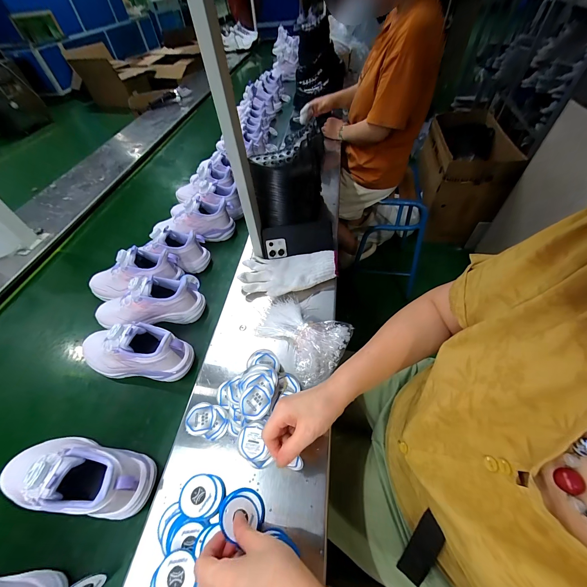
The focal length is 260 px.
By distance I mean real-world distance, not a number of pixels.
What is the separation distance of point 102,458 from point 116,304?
29.0cm

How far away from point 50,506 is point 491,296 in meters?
0.558

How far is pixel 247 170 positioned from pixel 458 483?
1.759 ft

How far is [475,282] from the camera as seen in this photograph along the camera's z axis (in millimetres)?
293

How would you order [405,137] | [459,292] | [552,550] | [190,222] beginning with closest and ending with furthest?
[552,550]
[459,292]
[190,222]
[405,137]

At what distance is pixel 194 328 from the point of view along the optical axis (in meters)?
0.557

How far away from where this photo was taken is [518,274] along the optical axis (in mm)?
240

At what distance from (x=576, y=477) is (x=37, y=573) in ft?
1.904

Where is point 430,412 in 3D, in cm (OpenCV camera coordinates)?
(15.5, 13.5, 29.5)

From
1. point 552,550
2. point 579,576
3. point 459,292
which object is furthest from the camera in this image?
point 459,292

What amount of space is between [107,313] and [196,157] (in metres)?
0.873

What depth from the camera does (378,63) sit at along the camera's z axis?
0.720 m

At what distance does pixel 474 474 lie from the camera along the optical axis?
0.252 m

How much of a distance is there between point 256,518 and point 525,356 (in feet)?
1.147

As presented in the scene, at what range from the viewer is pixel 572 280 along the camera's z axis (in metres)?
0.195

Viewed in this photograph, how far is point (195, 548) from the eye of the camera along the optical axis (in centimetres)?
31.4

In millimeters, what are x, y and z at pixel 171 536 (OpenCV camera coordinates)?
(-153, 305, 326)

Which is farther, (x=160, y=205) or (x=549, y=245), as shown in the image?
(x=160, y=205)

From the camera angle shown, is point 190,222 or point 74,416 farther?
point 190,222

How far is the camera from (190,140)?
3.895 ft

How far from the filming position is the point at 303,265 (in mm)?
583

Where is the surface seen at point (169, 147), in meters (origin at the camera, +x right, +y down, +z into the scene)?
(-0.536, -0.634, 1.129)
